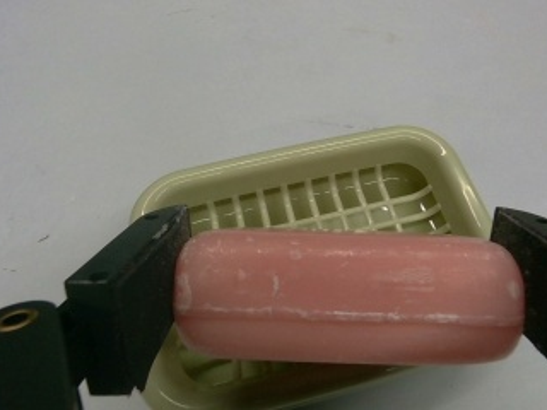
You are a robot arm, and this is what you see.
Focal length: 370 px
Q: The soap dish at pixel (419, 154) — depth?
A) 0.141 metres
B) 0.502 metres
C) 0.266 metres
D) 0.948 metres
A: A
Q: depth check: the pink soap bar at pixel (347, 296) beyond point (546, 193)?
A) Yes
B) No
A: B
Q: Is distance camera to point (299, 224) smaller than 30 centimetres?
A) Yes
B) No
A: A
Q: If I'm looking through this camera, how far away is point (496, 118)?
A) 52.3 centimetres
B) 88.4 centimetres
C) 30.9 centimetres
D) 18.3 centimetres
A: D
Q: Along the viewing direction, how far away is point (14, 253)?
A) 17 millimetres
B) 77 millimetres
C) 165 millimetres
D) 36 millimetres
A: C
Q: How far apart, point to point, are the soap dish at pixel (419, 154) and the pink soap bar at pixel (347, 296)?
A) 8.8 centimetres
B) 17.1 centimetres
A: A
